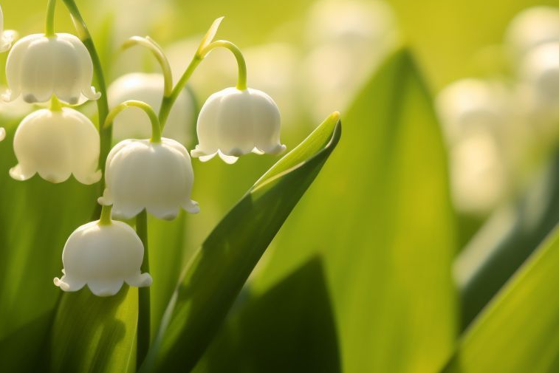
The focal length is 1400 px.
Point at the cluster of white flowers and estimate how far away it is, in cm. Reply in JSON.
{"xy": [52, 121], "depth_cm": 12.1}
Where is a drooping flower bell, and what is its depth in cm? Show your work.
Position in the image: (237, 119)
Edge pixels: (234, 44), (235, 161)
Size in pixels = sqrt((235 - 234)^2 + (161 - 44)^2) = 117 px
Physical size: about 1.0 cm
Depth = focal length * physical size / size in pixels = 1400 * 1.0 / 117 = 12.0 cm
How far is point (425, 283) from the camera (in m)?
0.14
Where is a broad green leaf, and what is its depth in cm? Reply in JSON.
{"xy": [534, 214], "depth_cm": 16.4}
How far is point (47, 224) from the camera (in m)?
0.14
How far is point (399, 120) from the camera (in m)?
0.15
